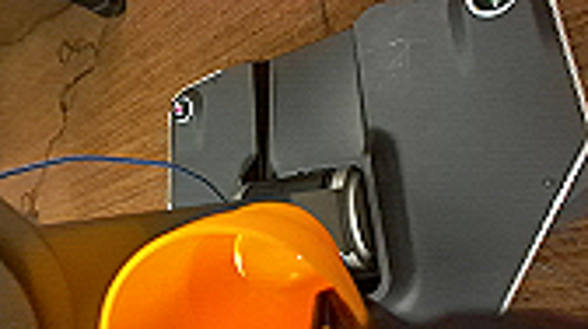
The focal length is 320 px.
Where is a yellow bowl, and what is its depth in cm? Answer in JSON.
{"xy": [236, 271], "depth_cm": 16.1}
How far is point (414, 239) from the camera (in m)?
0.382
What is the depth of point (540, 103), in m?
0.346
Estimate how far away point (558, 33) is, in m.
0.345
